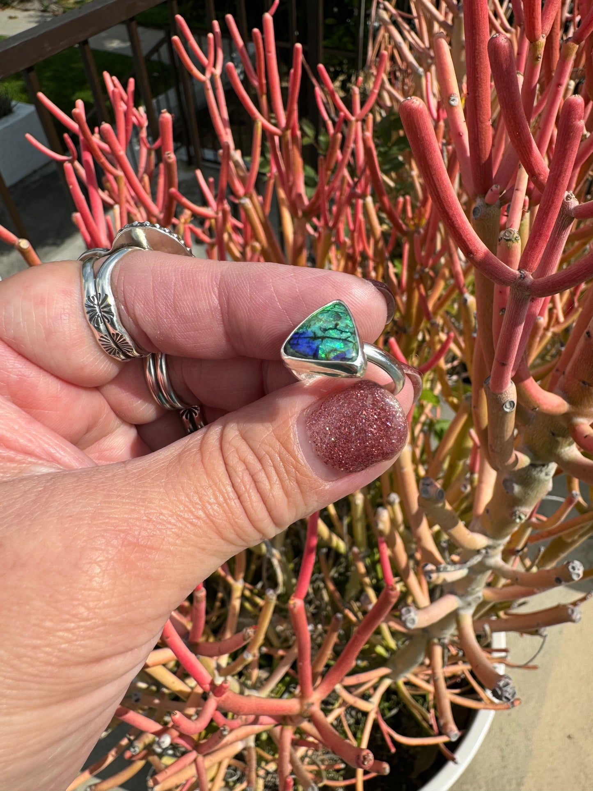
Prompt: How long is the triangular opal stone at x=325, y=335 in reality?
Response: The true length of the triangular opal stone at x=325, y=335, not its pixel size, is 1.4 centimeters.

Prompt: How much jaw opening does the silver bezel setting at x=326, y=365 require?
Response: To grasp the silver bezel setting at x=326, y=365, the gripper must open about 1.5 centimeters.

